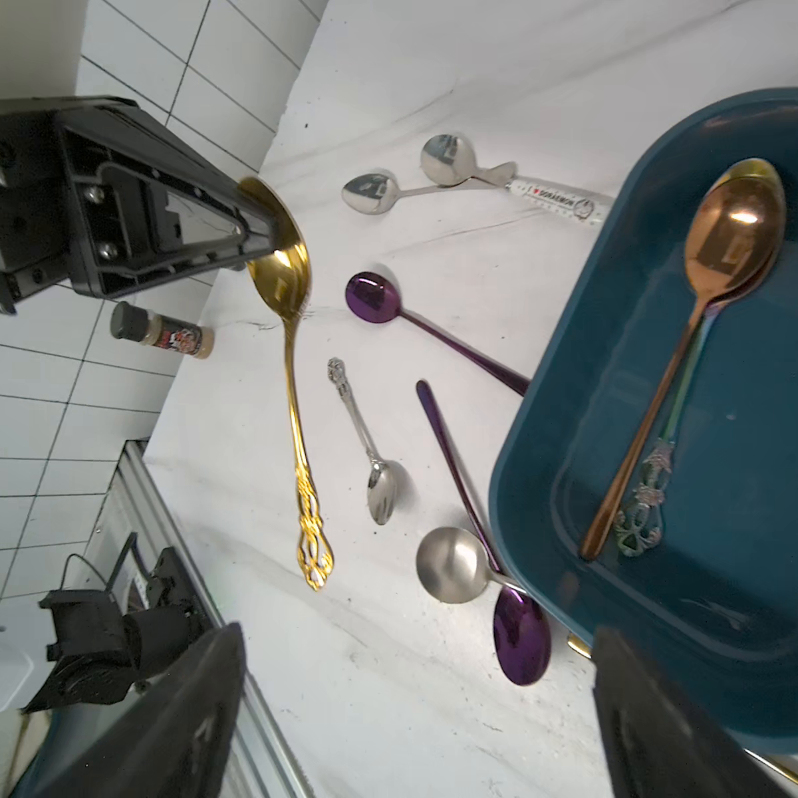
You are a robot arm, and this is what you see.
If the camera were pointing due north, would the small gold spoon at <280, 270> be east or west of the purple spoon at <520, 624>? West.
Scanning the camera image from right to left, does the purple spoon at <520, 624> show up earlier than the gripper? Yes.
Suppose you list the objects from nearest to farthest relative to the camera. Is the small gold spoon at <280, 270> listed later than the purple spoon at <520, 624>? No.
Switching sharp focus from the small gold spoon at <280, 270> to the purple spoon at <520, 624>, should the focus distance move nearer or farther? Farther.
